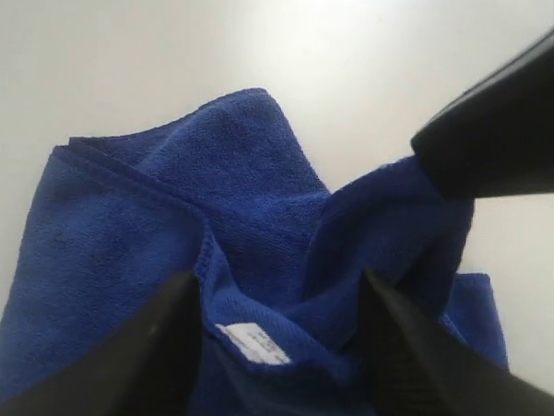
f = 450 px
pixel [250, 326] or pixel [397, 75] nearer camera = Pixel [250, 326].
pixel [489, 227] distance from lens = 26 centimetres.
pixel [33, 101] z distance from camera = 24 centimetres.
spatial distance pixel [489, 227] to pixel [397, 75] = 11 centimetres.
